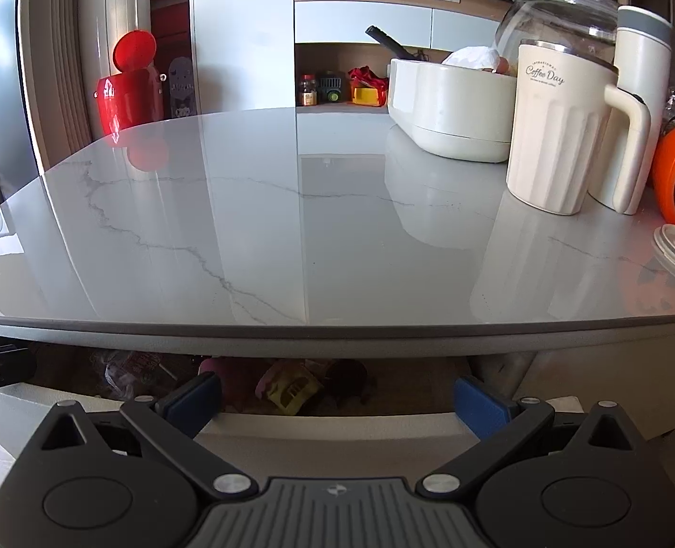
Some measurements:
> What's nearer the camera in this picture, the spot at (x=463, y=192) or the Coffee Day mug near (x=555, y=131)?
The Coffee Day mug near (x=555, y=131).
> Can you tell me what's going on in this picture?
A gripper faces a glossy, marble-patterned tabletop with drinkware and a white container on it, above an open drawer holding assorted items.
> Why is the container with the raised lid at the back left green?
It isn't green; that container and its raised lid are bright red.
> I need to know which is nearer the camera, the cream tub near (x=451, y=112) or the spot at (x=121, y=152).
The cream tub near (x=451, y=112).
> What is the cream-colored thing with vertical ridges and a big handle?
It's a mug with "Coffee Day" written on it.
